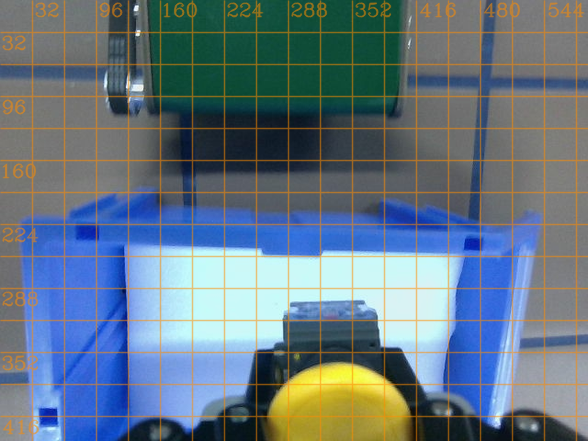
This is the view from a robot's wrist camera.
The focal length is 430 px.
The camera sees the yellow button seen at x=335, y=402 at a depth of twelve centimetres.
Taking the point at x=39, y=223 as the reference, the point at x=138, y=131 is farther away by thirteen centimetres.
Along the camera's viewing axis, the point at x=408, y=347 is thirty-five centimetres out.
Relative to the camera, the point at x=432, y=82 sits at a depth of thirty-four centimetres.
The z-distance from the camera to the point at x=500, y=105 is thirty-five centimetres.
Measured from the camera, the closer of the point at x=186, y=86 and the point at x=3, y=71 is the point at x=186, y=86.
